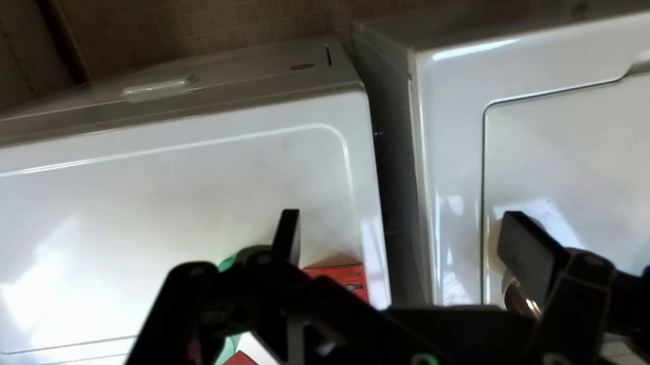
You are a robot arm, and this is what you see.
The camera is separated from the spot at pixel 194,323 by 3.5 in.
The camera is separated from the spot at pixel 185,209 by 21.1 in.
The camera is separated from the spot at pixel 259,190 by 20.7 in.
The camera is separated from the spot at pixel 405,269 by 31.0 in.
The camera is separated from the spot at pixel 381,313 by 3.4 in.
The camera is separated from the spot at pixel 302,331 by 3.8 in.
